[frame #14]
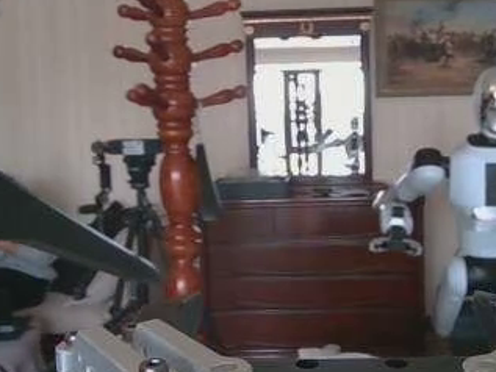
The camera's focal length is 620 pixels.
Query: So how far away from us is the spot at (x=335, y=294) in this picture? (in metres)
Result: 3.19
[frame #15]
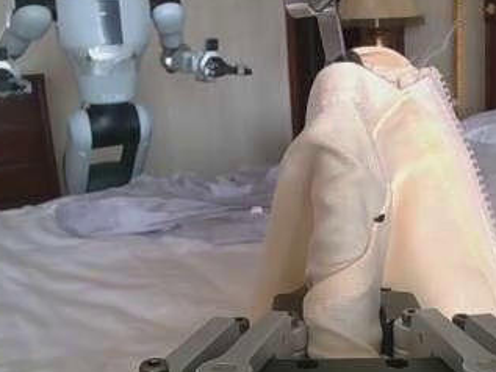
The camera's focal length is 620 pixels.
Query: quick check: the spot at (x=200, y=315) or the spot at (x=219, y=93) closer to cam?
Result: spot at (x=200, y=315)
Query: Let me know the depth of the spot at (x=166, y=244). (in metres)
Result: 1.25
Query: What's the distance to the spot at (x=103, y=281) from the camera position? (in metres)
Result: 1.08
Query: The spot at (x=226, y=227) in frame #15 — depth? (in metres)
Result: 1.25
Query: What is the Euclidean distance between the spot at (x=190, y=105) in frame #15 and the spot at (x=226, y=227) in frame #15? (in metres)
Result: 2.64
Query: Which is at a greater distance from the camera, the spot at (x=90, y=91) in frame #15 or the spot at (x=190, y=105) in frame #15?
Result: spot at (x=190, y=105) in frame #15
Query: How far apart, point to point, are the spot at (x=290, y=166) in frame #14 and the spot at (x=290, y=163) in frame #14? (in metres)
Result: 0.02
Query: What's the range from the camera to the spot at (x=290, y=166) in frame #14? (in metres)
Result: 3.56
